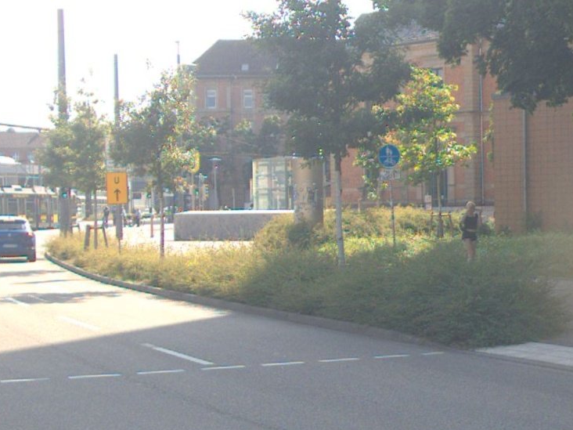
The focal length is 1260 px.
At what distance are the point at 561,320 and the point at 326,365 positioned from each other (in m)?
3.72

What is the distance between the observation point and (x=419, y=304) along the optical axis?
53.9 ft

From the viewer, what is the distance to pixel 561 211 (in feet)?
135

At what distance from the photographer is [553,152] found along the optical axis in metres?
41.2

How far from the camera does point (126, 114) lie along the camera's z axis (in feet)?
102

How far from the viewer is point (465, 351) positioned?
15002 mm

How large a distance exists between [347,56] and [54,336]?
6.14 metres

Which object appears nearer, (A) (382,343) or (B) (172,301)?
(A) (382,343)

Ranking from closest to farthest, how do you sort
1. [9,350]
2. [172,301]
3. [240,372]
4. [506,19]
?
[240,372] < [9,350] < [172,301] < [506,19]

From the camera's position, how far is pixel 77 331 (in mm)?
18653

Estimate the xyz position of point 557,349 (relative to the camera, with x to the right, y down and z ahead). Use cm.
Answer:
(313, 149, 1441)

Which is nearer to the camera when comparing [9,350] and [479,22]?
[9,350]

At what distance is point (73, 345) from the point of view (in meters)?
16.8

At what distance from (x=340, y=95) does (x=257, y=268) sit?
12.7ft

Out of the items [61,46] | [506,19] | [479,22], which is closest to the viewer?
[479,22]

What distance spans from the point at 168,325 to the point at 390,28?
5643 millimetres

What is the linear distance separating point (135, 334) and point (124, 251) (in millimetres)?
20089

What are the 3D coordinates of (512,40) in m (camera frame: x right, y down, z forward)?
(4.84, -3.59, 26.87)

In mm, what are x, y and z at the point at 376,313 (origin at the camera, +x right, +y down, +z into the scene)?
(1241, 1308, 17534)

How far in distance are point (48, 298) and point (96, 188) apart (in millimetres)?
10557

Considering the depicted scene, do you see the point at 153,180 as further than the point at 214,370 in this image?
Yes

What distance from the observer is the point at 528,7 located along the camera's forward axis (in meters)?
23.2

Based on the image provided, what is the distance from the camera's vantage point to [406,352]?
15207 millimetres
